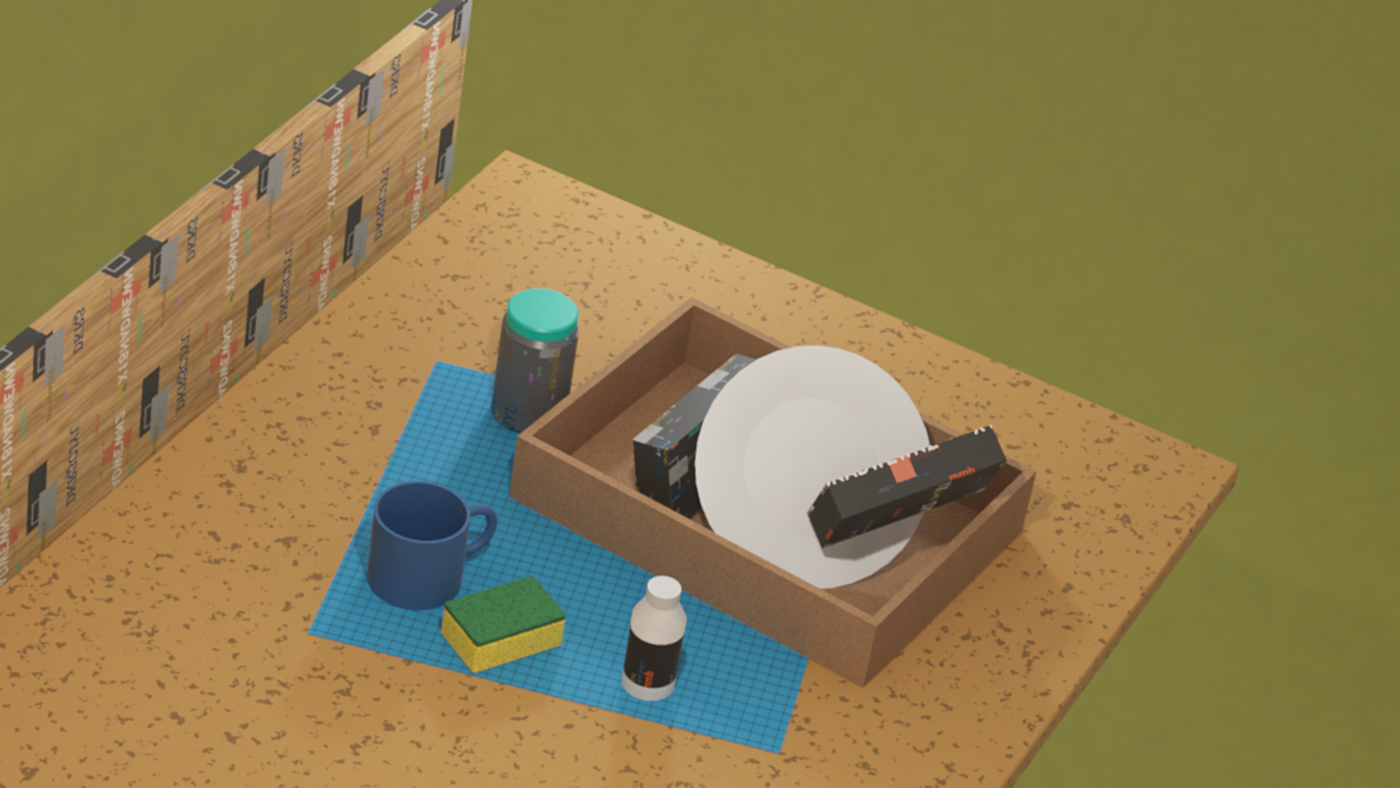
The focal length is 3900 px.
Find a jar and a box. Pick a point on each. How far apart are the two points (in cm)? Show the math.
Jar: at (534, 356), depth ≈ 372.8 cm
Box: at (906, 486), depth ≈ 358.5 cm
Gap in the image plane ≈ 36.9 cm
Depth gap = 372.8 - 358.5 = 14.3 cm
Total distance = √(gap in the image plane² + depth gap²) = √(36.9² + 14.3²) = 39.6 cm
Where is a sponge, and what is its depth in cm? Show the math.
Pixel: (503, 623)
Edges: (448, 641), (558, 606)
Span in the image = √((558 - 448)² + (641 - 606)²) = 115 px
Actual span ≈ 10.5 cm
Distance from the camera = focal length × actual span / span in the image = 3900 × 10.5 / 115 = 356.1 cm
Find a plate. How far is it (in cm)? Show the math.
Pixel: (800, 449)
Edges: (765, 559), (869, 361)
Span in the image = √((869 - 765)² + (559 - 361)²) = 224 px
Actual span ≈ 21.3 cm
Distance from the camera = focal length × actual span / span in the image = 3900 × 21.3 / 224 = 370.8 cm
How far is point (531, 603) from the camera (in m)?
3.539
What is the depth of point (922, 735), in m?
3.529
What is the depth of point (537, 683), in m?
3.512
